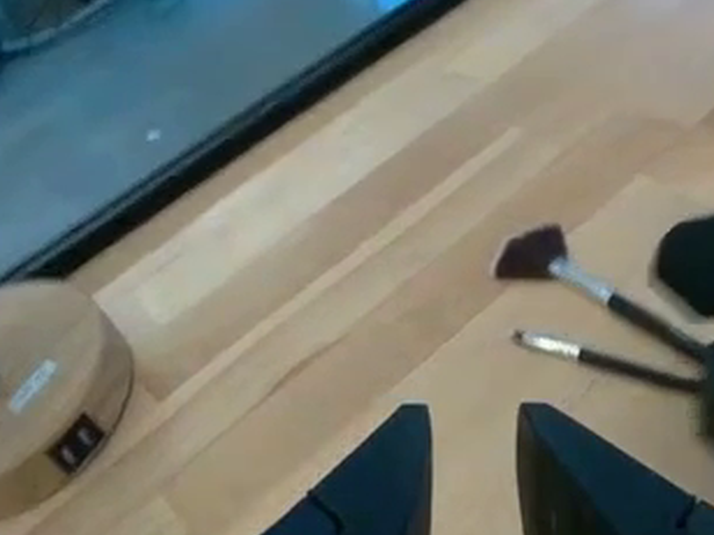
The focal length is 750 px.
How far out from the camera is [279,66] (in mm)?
2414

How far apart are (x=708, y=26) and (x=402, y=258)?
282mm

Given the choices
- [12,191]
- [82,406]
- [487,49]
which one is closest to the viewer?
[82,406]

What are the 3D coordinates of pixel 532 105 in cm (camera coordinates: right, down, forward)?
(11.9, -11.0, 51.3)

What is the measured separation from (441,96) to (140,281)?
24.8cm

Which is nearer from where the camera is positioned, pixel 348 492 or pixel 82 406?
pixel 348 492

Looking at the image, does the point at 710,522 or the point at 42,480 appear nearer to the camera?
the point at 710,522

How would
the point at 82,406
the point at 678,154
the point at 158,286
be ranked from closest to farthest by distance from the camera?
the point at 82,406, the point at 678,154, the point at 158,286

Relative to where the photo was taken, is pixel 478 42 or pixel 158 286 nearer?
pixel 158 286

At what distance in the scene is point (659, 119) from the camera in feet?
1.544

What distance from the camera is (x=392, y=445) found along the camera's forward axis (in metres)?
0.086

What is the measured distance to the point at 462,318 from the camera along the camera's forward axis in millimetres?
405

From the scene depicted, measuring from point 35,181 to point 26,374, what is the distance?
82.03 inches

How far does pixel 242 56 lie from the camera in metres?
2.524

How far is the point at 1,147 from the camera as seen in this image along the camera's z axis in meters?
2.522

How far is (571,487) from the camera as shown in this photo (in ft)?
0.249

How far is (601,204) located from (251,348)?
21.8 cm

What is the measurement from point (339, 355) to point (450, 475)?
0.098 meters

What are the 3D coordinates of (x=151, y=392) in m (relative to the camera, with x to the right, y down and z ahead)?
(-0.116, 0.072, 0.428)

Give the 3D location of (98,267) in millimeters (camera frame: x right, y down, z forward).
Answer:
(-175, 1, 516)

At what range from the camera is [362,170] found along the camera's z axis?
0.514m

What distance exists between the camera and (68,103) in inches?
103.16

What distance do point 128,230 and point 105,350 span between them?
0.448ft
